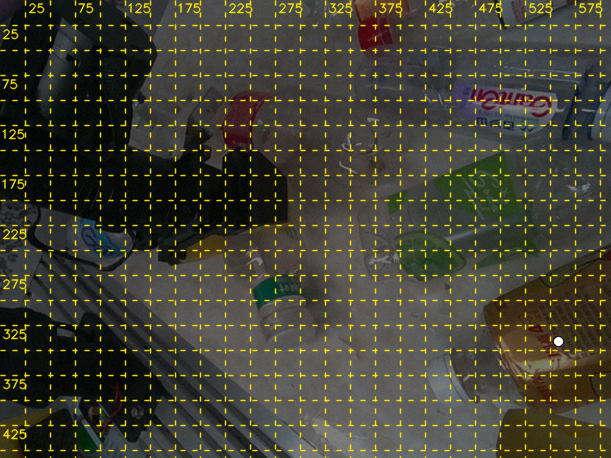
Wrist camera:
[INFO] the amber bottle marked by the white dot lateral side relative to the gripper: Right.
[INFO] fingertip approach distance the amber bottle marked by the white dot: 4 in.
